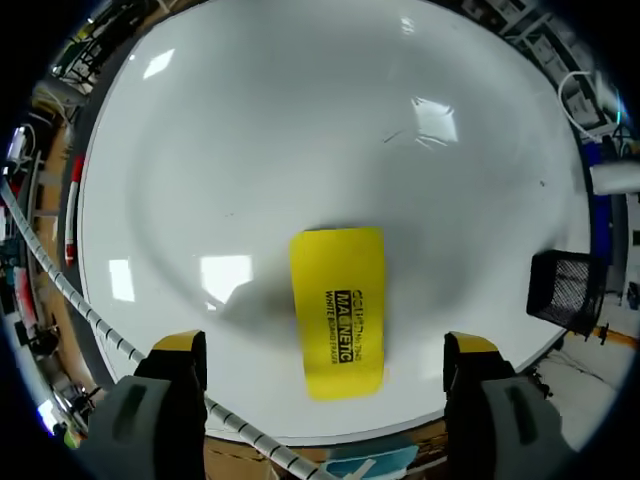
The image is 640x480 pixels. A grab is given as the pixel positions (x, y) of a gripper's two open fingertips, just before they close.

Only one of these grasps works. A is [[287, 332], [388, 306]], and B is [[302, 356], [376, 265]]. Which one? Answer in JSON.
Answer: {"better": "A", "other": "too_narrow"}

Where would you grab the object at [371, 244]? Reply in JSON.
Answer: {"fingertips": [[283, 320], [391, 309]]}

